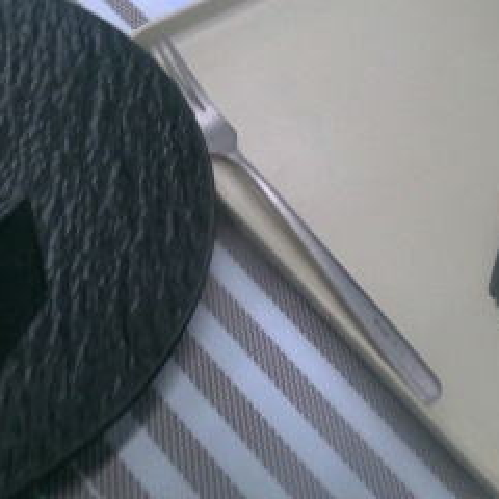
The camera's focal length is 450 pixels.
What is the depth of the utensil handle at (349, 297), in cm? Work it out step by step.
Physical span ≈ 13.4 cm
Opposite edges: (225, 152), (436, 398)
Apparent span = √((436 - 225)² + (398 - 152)²) = 324 px
Depth = focal length × physical span / apparent span = 450 × 13.4 / 324 = 18.6 cm
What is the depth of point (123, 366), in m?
0.142
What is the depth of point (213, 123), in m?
0.208
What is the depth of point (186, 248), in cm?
16.1
